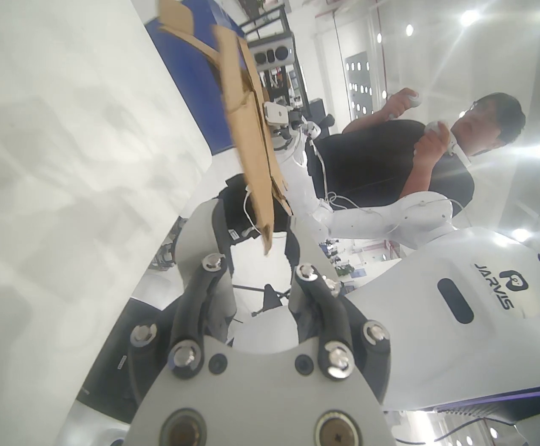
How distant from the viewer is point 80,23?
10.89 inches

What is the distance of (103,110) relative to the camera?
0.973ft

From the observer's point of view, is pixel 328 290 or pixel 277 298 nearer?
pixel 328 290

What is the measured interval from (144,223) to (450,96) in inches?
253.13

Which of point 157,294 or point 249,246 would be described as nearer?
point 157,294

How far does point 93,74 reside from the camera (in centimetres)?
28.9

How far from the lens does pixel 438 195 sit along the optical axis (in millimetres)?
463

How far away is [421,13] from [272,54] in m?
6.750

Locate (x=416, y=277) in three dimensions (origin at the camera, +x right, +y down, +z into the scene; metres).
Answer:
(0.255, 0.095, 0.351)

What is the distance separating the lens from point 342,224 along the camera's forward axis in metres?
0.585

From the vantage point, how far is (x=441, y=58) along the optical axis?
411.2 centimetres

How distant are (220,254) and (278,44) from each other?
306mm

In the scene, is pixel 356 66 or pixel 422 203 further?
pixel 356 66

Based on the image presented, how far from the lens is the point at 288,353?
6.3 centimetres

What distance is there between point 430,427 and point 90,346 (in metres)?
5.295

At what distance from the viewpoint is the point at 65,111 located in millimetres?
238

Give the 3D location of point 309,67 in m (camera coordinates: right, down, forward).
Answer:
(1.159, -4.567, 5.850)

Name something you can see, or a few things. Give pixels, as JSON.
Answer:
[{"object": "carton", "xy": [249, 126]}]
